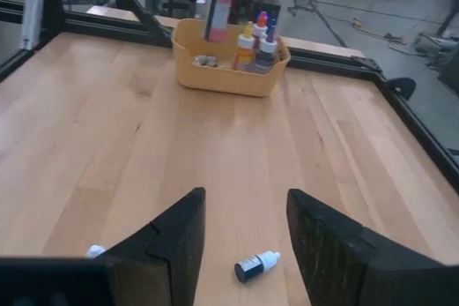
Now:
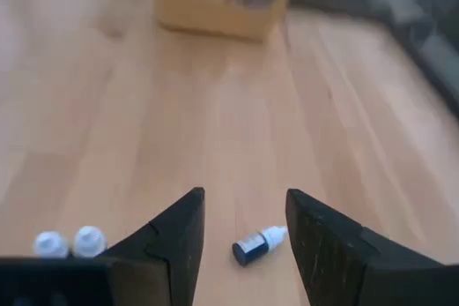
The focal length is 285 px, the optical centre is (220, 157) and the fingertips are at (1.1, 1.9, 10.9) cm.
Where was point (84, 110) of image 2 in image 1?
[119, 154]
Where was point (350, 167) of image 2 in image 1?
[337, 205]
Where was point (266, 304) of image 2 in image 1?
out of view
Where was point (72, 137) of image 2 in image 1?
[110, 175]
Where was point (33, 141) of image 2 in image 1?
[79, 178]
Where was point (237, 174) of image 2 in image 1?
[240, 207]
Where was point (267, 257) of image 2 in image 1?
[262, 276]
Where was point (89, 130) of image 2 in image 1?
[123, 171]
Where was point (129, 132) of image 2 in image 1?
[155, 172]
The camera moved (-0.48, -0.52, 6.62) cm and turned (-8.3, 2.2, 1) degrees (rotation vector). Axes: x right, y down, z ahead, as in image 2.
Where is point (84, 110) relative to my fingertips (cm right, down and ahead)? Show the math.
Same point in image 1: (119, 154)
Lens distortion: small
With the camera's turn undone = (119, 154) rotated by (8.3, -2.2, -1) degrees = (105, 114)
Parallax in x = 105 - 84 = 21 px
Pixels from centre = 105 - 220 = -115 px
Depth = (focal length * move right - pixels from centre * move ahead) / parallax = (285 * (-0.48) - (-115) * 6.62) / 21 = (-136.8 - (-761.3)) / 21 = 624.5 / 21 = 29.7 cm
Right of the camera = (x - centre x) * depth / focal length = (84 - 220) * 29.7 / 285 = -14.2 cm
Down from the camera = (y - centre y) * depth / focal length = (110 - 157) * 29.7 / 285 = -4.9 cm
From the fingertips = (right, down, depth) - fingertips = (-14.2, -4.9, 29.7) - (1.1, 1.9, 10.9) = (-15.3, -6.8, 18.8) cm
If I closed now, would that point be between the fingertips? no
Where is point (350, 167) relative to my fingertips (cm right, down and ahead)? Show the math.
Same point in image 1: (337, 205)
Lens distortion: small
With the camera's turn undone = (337, 205) rotated by (8.3, -2.2, -1) degrees = (323, 161)
Parallax in x = 323 - 350 = -27 px
Pixels from centre = 323 - 220 = 103 px
Depth = (focal length * move right - pixels from centre * move ahead) / parallax = (285 * (-0.48) - 103 * 6.62) / (-27) = (-136.8 - 681.86) / (-27) = -818.66 / (-27) = 30.3 cm
Right of the camera ≈ 13.9 cm
Down from the camera ≈ 1.2 cm
From the fingertips = (right, down, depth) - fingertips = (13.9, 1.2, 30.3) - (1.1, 1.9, 10.9) = (12.8, -0.7, 19.4) cm
If I closed now, would that point be between the fingertips? no
